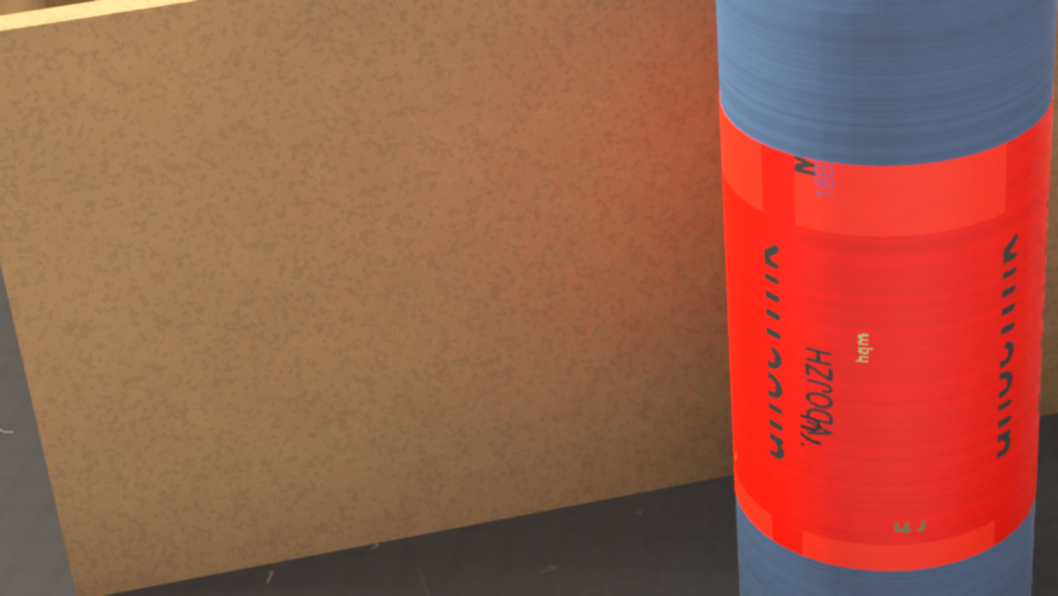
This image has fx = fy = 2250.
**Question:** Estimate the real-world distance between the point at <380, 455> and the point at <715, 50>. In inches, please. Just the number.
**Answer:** 5.7

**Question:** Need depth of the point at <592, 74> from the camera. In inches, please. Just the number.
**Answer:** 22.7

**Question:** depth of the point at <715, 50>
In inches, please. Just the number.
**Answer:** 22.9

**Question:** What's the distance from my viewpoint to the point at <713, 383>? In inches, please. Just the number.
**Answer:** 24.9

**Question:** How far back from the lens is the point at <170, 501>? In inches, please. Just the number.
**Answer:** 24.2

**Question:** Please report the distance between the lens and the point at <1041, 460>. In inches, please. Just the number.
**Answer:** 25.3

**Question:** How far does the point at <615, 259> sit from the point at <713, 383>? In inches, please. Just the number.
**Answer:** 2.1

